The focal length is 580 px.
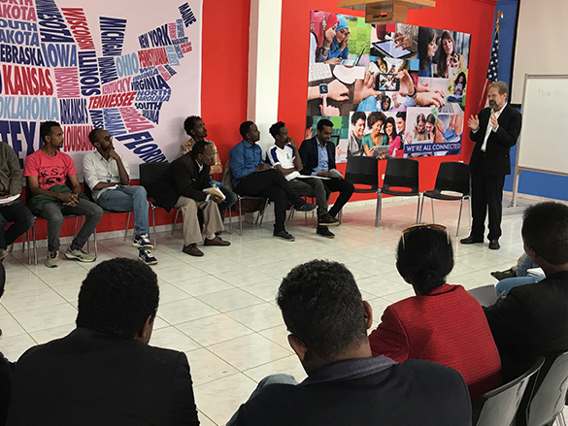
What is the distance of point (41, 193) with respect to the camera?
499cm

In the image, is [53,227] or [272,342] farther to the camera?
[53,227]

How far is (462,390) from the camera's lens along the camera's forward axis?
1274 millimetres

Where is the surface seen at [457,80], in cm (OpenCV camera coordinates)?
(269, -206, 896)

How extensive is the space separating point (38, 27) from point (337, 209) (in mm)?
3634

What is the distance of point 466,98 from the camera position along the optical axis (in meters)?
9.23

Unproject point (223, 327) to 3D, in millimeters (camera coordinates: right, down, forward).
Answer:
(-393, 749, 3815)

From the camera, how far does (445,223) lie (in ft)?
23.6

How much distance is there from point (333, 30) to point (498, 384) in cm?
615

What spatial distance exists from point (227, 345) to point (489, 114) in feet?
12.9

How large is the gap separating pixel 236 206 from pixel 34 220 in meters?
2.48

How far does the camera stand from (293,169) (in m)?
6.64

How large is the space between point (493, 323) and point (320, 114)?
5568 mm

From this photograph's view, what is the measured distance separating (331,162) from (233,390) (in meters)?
4.32

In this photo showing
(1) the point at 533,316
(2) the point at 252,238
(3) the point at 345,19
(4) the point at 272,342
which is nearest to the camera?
(1) the point at 533,316

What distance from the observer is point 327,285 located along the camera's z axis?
1.31 m

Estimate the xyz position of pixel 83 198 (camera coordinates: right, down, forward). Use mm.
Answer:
(-1796, -131, 5257)

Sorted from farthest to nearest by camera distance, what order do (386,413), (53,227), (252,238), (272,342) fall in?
(252,238) → (53,227) → (272,342) → (386,413)

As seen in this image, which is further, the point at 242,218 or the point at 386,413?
the point at 242,218

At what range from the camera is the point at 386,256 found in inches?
222

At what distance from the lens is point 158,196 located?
18.2 ft

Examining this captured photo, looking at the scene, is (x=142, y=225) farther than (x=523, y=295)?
Yes

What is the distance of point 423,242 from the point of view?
1867mm
